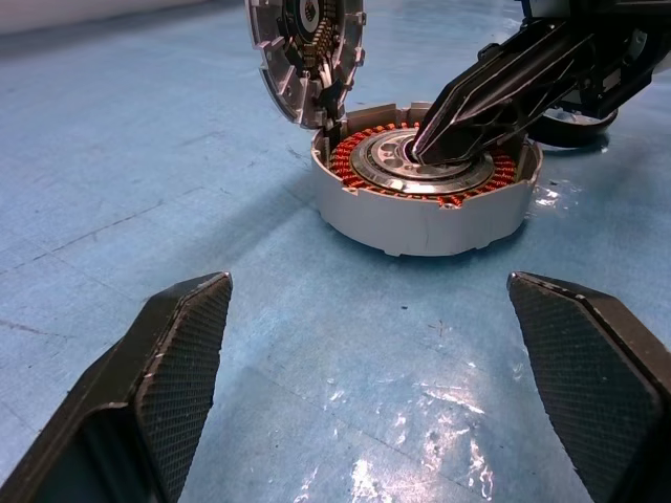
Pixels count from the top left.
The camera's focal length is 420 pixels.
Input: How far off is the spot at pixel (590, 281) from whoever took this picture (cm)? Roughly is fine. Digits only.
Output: 15
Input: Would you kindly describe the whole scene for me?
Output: A round grey motor-like part with a ring of copper-coloured windings sits on a scuffed blue surface. A toothed disc-shaped part stands upright at its edge, and a black mechanical arm or gripper reaches into its centre. Two dark, textured gripper fingers frame the view at the lower left and right.
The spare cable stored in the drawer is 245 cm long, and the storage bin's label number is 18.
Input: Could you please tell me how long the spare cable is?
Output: 245 cm
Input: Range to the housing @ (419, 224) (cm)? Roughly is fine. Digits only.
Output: 14
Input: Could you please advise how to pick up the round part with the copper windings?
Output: Grip its outer grey wall, avoiding the windings.
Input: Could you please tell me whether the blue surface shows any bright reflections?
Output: Yes, shiny glare near the bottom.
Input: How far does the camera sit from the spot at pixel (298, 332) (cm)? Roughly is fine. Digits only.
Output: 13
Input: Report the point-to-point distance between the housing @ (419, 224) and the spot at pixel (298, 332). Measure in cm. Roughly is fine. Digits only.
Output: 5
